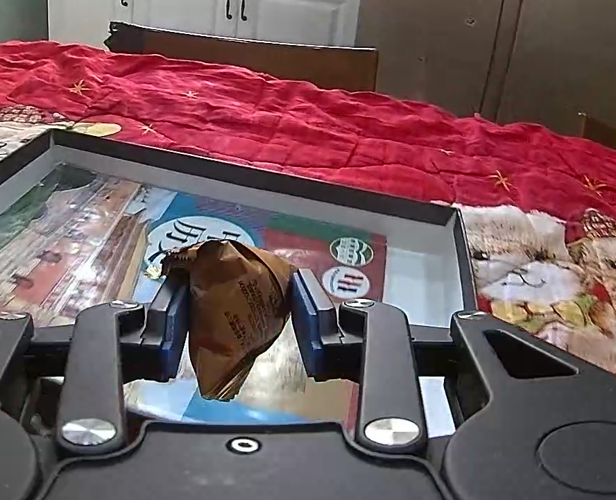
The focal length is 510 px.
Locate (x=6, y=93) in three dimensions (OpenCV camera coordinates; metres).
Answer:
(-0.343, -0.170, 0.498)

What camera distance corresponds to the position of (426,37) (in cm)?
130.0

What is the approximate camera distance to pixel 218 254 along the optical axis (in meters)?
0.13

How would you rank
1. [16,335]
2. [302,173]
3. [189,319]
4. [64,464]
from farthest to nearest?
[302,173], [189,319], [16,335], [64,464]

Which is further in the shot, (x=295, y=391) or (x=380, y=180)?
(x=380, y=180)

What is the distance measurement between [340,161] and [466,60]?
102.6 centimetres

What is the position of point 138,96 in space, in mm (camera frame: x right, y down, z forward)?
(-186, -166, 528)

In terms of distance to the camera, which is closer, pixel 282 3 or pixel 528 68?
pixel 528 68

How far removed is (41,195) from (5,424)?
1.099 feet

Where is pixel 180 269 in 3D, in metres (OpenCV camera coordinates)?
(-0.032, 0.005, 0.129)

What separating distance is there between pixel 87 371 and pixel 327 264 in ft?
0.88

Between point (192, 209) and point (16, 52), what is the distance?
46.5 centimetres

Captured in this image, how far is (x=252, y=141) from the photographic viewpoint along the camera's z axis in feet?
1.57

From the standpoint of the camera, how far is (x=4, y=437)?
52mm

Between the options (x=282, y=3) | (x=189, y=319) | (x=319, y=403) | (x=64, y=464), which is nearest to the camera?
(x=64, y=464)

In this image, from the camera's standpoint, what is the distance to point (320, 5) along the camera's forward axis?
163.8 centimetres

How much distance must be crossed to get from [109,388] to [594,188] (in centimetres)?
54.4

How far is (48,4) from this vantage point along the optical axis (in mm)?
1847

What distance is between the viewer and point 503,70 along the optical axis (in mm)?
1297

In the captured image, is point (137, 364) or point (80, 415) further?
point (137, 364)

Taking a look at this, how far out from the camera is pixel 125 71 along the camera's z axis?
0.58 metres

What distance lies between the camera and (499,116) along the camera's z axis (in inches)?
53.84

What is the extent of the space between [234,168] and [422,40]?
113.2 centimetres
